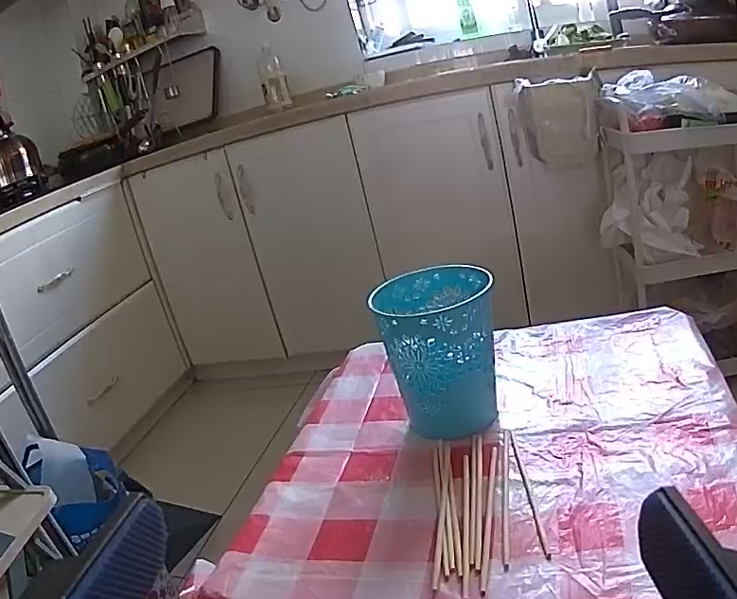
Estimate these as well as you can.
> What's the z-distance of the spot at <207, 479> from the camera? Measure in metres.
Around 1.41 metres.
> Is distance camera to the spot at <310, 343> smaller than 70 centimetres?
nope
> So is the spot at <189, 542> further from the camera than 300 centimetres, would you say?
nope
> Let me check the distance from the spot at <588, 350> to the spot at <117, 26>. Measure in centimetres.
Roughly 203 centimetres in a straight line.
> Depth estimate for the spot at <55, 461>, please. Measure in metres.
That's 0.88 metres.
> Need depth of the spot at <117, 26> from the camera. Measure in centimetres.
About 189 centimetres from the camera.
